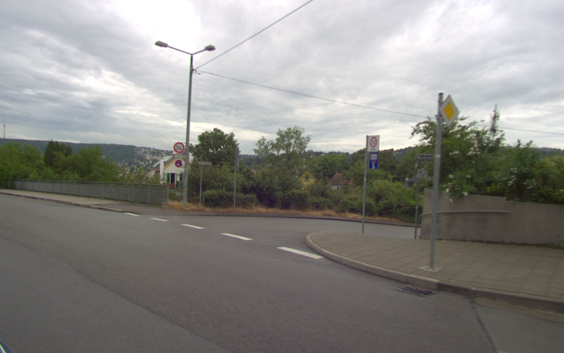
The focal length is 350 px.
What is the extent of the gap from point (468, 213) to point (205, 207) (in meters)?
14.2

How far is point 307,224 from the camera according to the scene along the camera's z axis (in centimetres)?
1701

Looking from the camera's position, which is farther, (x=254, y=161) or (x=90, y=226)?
(x=254, y=161)

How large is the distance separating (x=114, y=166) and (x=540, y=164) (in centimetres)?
5081

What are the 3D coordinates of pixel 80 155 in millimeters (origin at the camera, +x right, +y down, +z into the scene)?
(-27103, -2764, 46674)

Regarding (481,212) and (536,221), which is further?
(481,212)

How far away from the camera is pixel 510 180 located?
29.6ft

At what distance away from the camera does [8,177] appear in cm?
4415

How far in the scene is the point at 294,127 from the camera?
4689 centimetres

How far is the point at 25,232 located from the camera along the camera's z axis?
10463 millimetres

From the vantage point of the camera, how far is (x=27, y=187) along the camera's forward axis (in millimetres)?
38120

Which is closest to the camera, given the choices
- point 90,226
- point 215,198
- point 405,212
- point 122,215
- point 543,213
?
point 543,213

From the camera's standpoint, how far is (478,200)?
9110 mm

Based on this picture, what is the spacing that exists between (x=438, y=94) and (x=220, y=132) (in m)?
43.6

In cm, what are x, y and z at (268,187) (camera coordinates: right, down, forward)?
(-90, 70, 2270)

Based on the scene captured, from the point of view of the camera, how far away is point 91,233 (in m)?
10.4

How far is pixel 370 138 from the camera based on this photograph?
13114mm

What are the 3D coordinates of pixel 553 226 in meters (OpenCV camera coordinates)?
(6.22, 1.12, 7.98)

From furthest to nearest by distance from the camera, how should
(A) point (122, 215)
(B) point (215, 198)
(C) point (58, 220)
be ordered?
(B) point (215, 198) > (A) point (122, 215) > (C) point (58, 220)

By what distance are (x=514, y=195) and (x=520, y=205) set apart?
1092 millimetres

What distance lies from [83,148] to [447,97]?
4985cm

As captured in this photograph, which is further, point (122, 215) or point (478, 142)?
point (122, 215)

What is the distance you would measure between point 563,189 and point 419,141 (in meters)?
5.55
